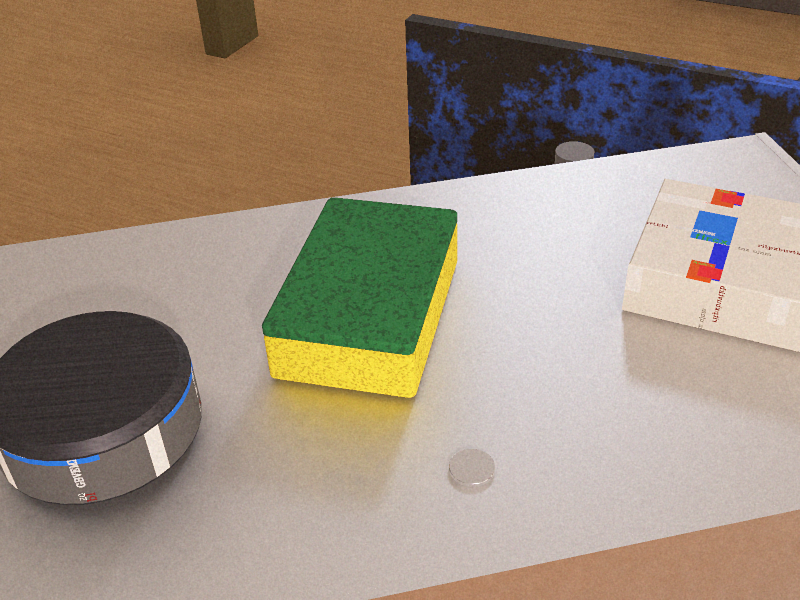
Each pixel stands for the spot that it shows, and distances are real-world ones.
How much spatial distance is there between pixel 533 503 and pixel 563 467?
23 mm

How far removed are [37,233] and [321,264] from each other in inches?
86.72

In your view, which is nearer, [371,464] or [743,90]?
[371,464]

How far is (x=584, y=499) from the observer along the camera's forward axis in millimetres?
365

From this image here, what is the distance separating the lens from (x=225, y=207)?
2500mm

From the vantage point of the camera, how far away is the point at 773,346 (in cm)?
42.8

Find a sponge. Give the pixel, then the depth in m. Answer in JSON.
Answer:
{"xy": [364, 297], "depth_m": 0.415}

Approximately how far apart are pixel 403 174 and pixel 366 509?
227.1 cm

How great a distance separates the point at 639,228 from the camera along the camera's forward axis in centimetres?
50.3

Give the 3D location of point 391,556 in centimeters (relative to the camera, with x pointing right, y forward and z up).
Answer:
(-0.3, 34.8, -9.5)

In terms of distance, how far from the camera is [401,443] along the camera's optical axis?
15.38 inches

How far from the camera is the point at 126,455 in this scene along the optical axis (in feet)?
1.176

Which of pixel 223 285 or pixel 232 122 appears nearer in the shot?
pixel 223 285

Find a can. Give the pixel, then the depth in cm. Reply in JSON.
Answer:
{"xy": [95, 407], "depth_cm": 36.4}

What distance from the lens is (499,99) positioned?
1.123 m

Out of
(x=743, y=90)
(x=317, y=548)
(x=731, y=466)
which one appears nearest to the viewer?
(x=317, y=548)

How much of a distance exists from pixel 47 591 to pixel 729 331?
12.13 inches

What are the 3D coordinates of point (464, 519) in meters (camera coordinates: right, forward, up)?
(0.025, 0.360, -0.084)

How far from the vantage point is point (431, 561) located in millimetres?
346
